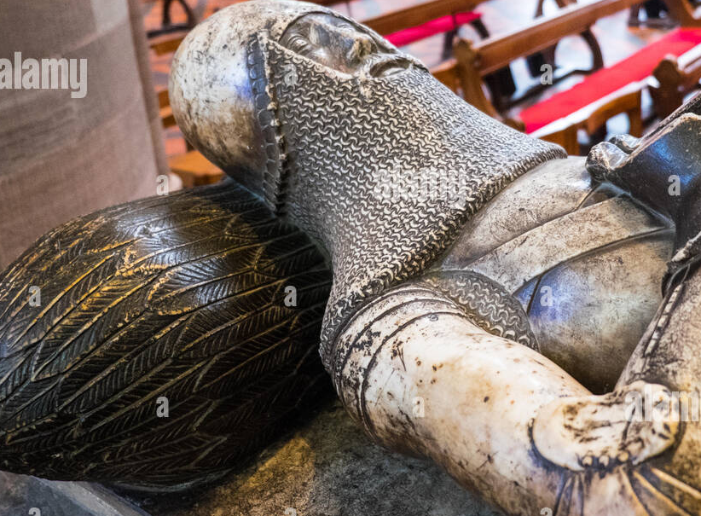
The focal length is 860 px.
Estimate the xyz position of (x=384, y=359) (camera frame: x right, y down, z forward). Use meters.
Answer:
(0.06, 0.17, 1.42)

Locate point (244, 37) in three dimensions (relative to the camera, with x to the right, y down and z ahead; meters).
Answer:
(-0.22, -0.46, 1.82)

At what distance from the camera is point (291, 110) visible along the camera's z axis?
178 cm

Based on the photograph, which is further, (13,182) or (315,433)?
(13,182)

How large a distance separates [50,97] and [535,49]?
8.43ft

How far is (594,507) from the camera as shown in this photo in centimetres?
109

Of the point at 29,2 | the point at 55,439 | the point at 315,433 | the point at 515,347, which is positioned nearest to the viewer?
the point at 515,347

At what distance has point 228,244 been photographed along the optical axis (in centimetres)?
189

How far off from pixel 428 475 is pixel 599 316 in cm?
63

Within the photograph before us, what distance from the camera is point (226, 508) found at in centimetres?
185

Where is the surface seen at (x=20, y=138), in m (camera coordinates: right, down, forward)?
(-1.06, -0.39, 2.85)

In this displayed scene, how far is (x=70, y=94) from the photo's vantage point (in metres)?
3.02

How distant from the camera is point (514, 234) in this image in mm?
1555

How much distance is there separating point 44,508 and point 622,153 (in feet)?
5.63

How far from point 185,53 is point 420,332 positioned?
3.00 ft

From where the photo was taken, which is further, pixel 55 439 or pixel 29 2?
pixel 29 2

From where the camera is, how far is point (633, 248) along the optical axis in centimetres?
143

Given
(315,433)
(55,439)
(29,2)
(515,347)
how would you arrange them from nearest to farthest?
(515,347)
(55,439)
(315,433)
(29,2)

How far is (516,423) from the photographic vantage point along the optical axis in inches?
47.5

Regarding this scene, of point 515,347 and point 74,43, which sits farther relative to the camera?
point 74,43

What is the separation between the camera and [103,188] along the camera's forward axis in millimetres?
3264

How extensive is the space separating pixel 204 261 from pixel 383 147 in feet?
1.47

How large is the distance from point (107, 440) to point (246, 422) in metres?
0.28
